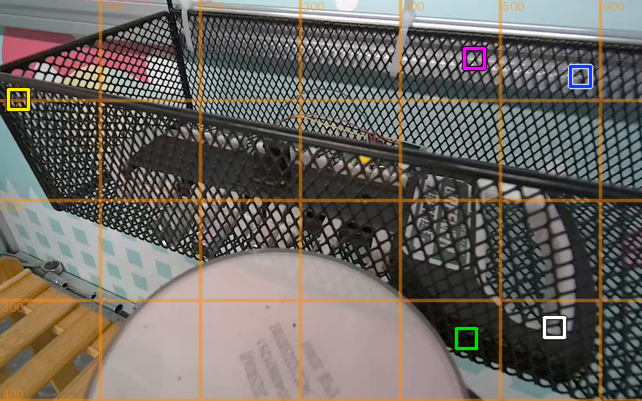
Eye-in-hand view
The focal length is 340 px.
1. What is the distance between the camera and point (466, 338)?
~14.7 centimeters.
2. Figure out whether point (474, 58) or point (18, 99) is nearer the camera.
Point (18, 99).
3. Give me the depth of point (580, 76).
~21.9 centimeters.
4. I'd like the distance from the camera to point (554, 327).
~13.9 centimeters.
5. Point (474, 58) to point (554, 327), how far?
~15.5 centimeters.
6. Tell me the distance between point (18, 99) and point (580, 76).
~30.8 centimeters.
